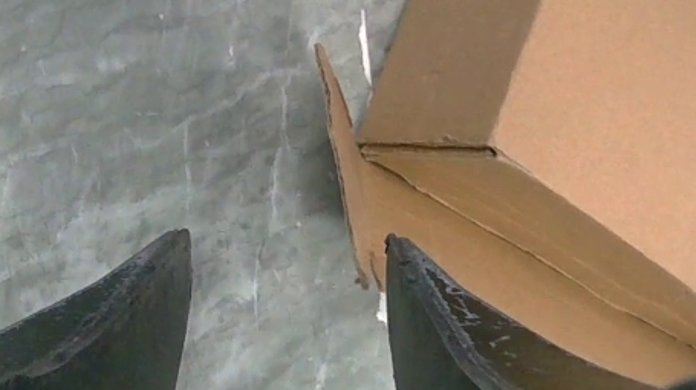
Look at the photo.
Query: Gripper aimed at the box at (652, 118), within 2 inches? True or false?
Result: false
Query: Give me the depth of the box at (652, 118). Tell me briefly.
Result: In camera coordinates, the box at (652, 118) has a depth of 7.9 inches.
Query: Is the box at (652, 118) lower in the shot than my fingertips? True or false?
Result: False.
